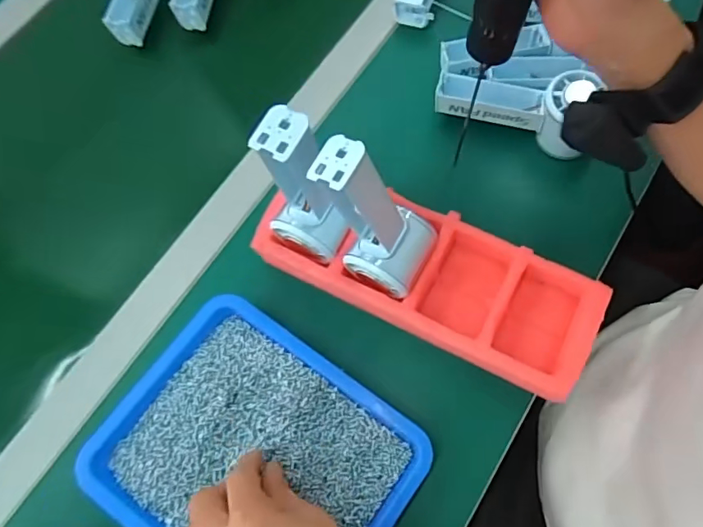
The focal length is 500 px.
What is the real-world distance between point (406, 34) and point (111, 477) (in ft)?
1.561

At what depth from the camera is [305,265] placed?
0.405 m

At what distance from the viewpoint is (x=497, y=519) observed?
49.8cm

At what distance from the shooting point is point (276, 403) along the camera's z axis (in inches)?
15.46

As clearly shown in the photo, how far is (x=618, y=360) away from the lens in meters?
0.410

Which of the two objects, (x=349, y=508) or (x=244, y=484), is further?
(x=349, y=508)

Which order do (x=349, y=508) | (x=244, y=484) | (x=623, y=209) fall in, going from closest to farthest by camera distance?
(x=244, y=484) < (x=349, y=508) < (x=623, y=209)

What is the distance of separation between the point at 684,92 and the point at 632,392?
22.5cm

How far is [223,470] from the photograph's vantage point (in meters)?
0.389

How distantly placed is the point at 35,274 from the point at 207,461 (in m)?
0.357

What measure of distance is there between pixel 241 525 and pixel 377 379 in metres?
0.161

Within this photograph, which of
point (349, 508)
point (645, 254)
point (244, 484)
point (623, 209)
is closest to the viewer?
point (244, 484)

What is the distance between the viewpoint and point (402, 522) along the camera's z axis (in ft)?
1.176

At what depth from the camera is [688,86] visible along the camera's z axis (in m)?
0.276

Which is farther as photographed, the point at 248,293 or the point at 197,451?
the point at 248,293

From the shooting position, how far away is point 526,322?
15.18 inches

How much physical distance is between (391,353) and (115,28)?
42.4 cm

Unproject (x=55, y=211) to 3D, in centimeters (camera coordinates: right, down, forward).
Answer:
(-33.3, -5.8, 61.9)

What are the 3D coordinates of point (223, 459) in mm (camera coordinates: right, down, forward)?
(-96, 150, 392)

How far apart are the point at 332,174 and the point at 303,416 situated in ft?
0.647

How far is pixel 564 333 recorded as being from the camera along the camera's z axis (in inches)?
14.68

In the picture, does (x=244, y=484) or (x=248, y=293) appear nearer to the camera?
(x=244, y=484)

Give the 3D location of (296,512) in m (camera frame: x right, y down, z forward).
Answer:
(-0.033, 0.157, 0.315)
